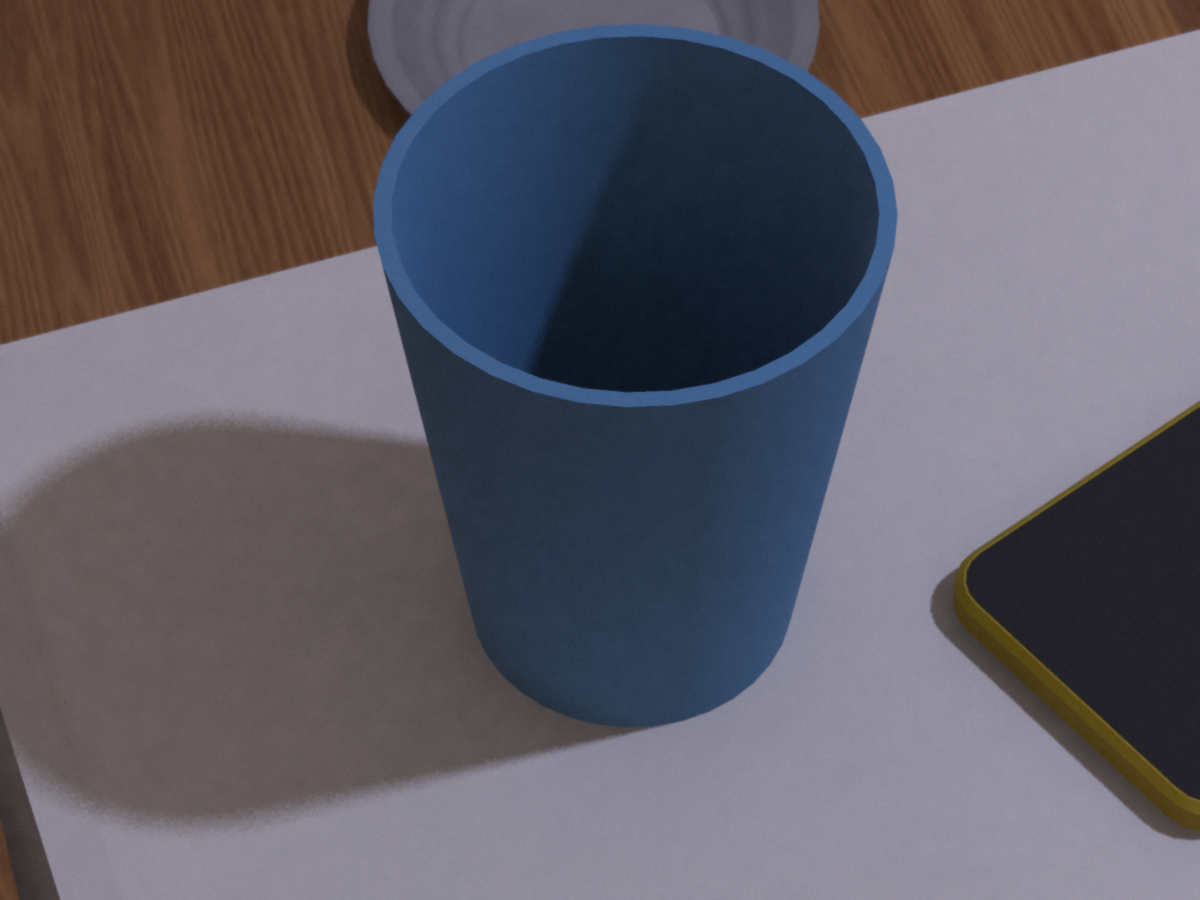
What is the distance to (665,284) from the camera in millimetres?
654

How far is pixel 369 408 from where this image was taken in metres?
0.70

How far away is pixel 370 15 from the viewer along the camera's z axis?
1442mm

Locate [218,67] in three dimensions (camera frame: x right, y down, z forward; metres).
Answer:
(-0.154, -0.155, 1.450)

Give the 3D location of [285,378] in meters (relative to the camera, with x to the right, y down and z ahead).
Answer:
(-0.062, -0.014, 0.706)

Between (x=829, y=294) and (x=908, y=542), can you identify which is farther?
(x=908, y=542)

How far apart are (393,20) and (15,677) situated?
2.669ft

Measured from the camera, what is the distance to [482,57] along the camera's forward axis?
57.02 inches

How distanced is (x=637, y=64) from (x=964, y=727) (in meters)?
0.14

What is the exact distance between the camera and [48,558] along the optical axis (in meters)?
0.68

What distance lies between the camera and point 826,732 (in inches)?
25.69

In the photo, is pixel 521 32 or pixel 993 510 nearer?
pixel 993 510

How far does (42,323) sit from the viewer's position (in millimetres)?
1363

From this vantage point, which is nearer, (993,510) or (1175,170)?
(993,510)

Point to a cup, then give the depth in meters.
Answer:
(634, 281), 0.654 meters

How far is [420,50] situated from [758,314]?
31.85 inches

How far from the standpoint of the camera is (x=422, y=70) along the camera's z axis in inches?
56.32

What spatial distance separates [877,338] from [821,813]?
0.11 metres
